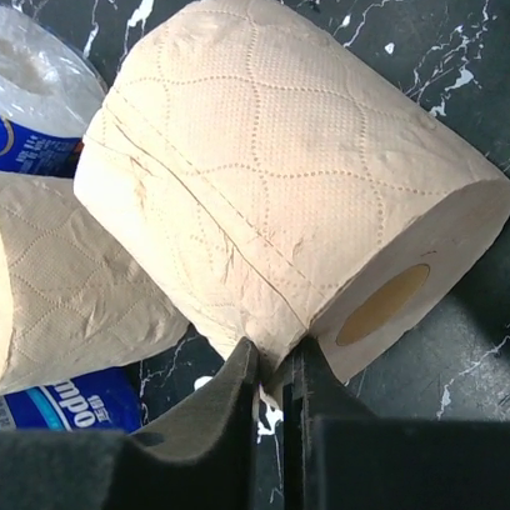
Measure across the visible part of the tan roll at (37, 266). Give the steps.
Physical size ≈ 10.3 cm
Endpoints: (14, 174), (66, 378)
Apparent size = √((66 - 14)² + (378 - 174)²) = 211 px
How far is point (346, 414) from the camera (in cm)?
8.5
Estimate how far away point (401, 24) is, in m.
0.207
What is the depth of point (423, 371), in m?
0.219
